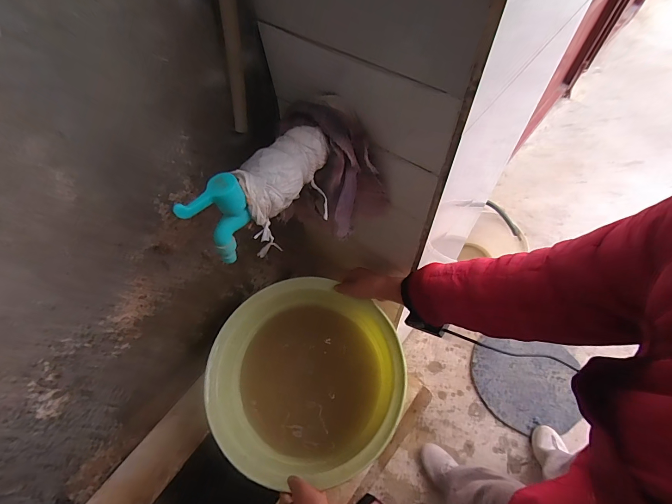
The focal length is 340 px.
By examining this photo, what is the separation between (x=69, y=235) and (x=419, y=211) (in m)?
0.423

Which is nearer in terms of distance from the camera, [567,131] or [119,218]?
[119,218]

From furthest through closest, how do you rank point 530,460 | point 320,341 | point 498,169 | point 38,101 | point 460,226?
point 498,169
point 460,226
point 530,460
point 320,341
point 38,101

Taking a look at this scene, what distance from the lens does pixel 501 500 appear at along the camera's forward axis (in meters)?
0.634

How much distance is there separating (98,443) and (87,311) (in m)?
0.354

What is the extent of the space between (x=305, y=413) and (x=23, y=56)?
63.9 cm

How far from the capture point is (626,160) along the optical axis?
170.9 cm

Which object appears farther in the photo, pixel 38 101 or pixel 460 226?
pixel 460 226

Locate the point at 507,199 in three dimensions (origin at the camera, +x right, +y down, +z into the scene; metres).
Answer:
(0.793, -0.245, 1.563)

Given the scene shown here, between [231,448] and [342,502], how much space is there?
239 mm

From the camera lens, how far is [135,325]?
537 millimetres

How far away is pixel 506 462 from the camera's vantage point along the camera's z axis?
1031mm

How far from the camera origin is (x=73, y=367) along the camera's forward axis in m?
0.488

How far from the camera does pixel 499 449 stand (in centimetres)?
105.2

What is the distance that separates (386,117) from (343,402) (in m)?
0.545

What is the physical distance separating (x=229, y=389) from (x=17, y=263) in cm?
36.8

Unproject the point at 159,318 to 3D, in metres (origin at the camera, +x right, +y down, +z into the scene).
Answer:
(-0.300, 0.113, 0.573)

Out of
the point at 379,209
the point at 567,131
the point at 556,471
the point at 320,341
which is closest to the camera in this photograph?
the point at 379,209

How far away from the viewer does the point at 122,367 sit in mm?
570

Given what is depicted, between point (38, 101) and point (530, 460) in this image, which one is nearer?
point (38, 101)

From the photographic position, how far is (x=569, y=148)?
1756mm

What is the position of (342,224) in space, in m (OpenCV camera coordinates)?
(0.010, -0.039, 0.486)

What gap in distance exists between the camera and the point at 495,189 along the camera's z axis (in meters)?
1.573
